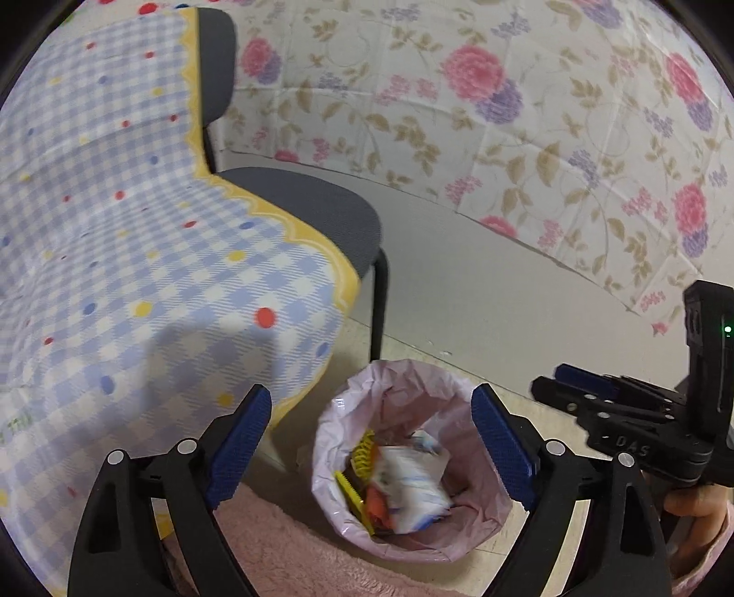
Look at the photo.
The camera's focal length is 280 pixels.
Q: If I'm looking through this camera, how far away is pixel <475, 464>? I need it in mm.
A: 375 mm from the camera.
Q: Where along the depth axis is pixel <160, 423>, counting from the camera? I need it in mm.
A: 128 mm from the camera.
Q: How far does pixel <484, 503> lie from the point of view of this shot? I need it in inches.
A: Somewhere near 11 in.
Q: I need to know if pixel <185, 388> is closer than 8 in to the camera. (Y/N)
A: Y.
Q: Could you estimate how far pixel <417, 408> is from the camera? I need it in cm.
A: 40 cm or so.
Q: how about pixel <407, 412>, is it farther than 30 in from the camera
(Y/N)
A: N.
